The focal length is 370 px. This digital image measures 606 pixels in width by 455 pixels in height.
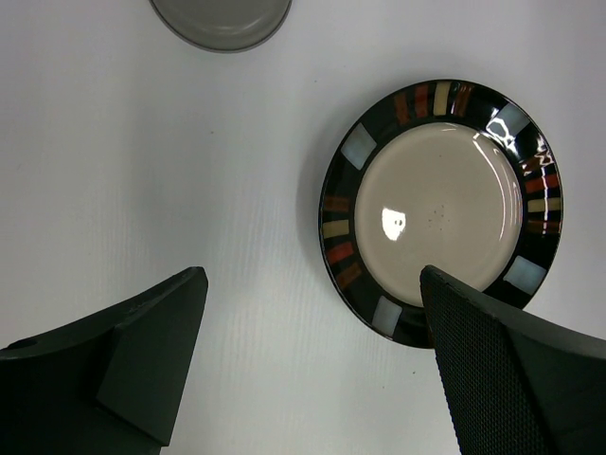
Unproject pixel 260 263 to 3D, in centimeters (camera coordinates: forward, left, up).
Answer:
(30.3, 3.8, -2.9)

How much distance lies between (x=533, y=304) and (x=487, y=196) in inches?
4.90

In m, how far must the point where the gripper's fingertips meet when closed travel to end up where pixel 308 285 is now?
0.166

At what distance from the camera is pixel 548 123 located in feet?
1.117

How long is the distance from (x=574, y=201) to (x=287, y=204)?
0.280 m

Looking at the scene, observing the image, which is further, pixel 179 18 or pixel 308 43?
pixel 308 43

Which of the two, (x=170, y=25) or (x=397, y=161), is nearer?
(x=170, y=25)

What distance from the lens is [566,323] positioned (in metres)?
0.369

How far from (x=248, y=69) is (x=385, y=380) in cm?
29.1

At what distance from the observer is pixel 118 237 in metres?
0.280

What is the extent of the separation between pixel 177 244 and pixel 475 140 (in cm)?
26.3

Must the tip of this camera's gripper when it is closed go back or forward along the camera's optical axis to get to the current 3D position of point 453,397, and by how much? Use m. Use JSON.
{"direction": "back", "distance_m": 0.034}

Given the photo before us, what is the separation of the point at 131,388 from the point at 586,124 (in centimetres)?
42.6

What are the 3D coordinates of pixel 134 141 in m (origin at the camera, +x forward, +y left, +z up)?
(0.275, 0.129, 0.065)

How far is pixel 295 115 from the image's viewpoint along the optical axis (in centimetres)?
29.6

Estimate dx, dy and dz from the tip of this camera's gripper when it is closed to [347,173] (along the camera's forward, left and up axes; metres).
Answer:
(0.140, -0.030, 0.061)

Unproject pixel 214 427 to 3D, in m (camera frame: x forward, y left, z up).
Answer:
(0.310, 0.079, -0.168)

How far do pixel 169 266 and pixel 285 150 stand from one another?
13.0 centimetres

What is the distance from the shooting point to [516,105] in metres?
0.305

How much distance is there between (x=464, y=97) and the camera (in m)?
0.299

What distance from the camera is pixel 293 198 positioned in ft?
0.992

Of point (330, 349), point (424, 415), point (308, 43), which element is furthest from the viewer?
point (424, 415)

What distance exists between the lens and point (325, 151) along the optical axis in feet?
0.996

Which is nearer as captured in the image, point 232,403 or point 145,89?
point 145,89

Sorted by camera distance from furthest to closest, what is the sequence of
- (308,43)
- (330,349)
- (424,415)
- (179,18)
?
(424,415), (330,349), (308,43), (179,18)

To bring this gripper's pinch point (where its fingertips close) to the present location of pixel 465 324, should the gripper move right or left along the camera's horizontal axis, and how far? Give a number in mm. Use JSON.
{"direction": "right", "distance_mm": 44}

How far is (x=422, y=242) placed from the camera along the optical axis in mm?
319
